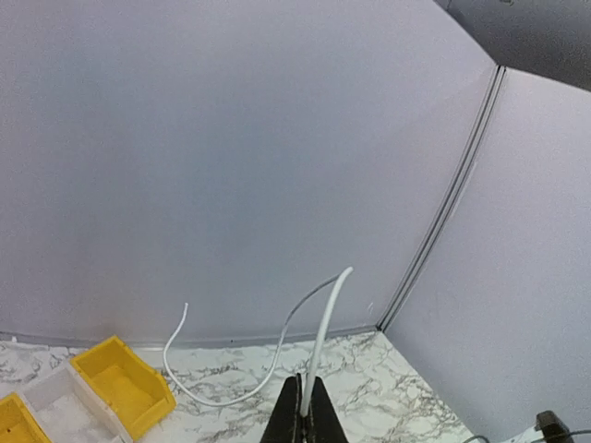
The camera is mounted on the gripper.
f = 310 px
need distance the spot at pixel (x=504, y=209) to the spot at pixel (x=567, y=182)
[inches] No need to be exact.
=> About 8 inches
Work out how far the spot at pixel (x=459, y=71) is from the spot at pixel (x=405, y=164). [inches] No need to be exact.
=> About 12 inches
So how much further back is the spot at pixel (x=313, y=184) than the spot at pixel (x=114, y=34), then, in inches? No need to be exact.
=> About 12 inches
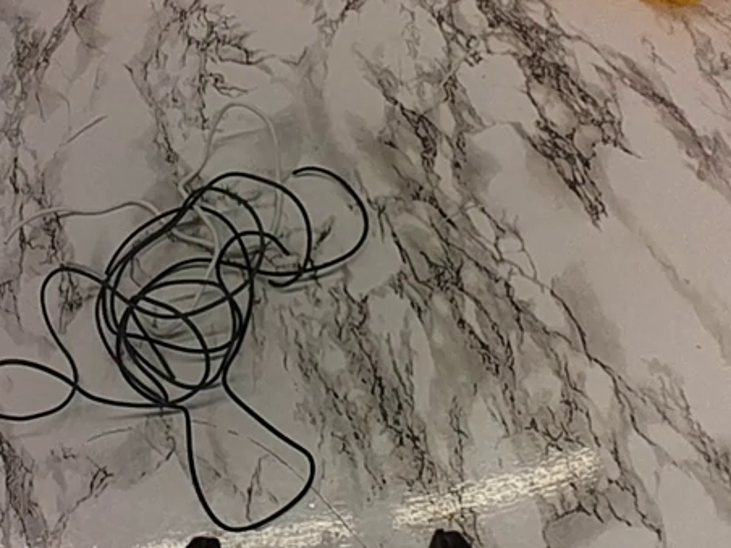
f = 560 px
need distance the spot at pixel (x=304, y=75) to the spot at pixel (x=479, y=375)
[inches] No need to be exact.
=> About 8 inches
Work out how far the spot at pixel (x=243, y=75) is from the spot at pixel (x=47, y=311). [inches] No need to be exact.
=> About 7 inches
